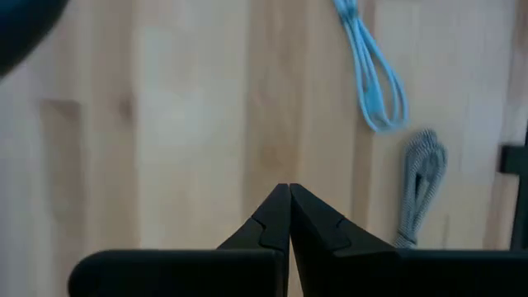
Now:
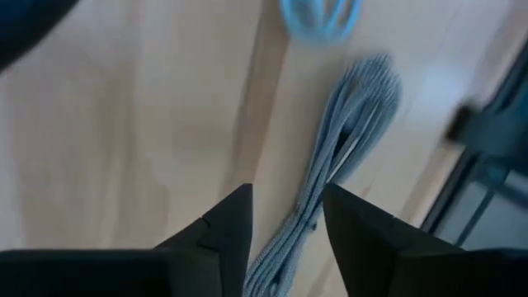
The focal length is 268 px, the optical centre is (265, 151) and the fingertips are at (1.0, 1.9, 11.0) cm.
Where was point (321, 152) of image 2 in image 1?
[407, 192]
